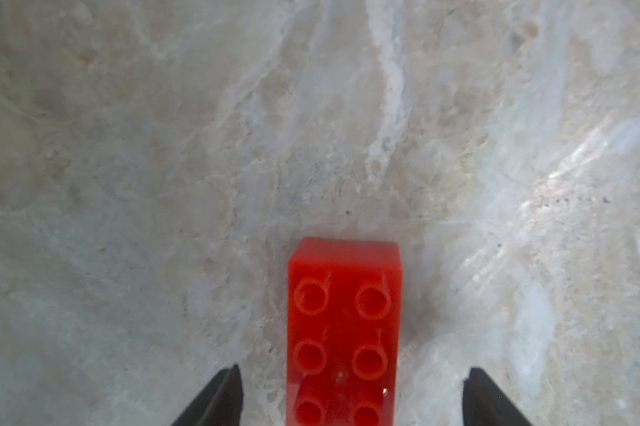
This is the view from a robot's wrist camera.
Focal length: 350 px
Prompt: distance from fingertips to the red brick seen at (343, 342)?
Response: ~12 millimetres

